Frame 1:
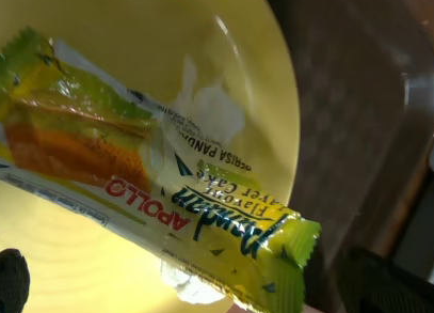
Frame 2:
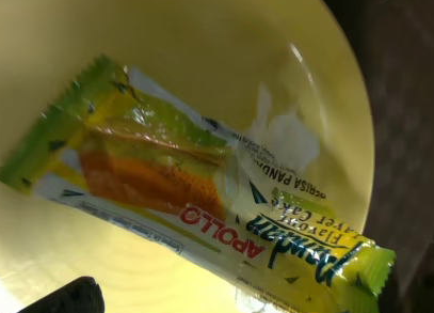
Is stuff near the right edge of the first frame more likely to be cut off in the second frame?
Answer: yes
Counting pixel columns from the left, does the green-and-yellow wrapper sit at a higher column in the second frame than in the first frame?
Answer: yes
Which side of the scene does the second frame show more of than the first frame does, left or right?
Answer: left
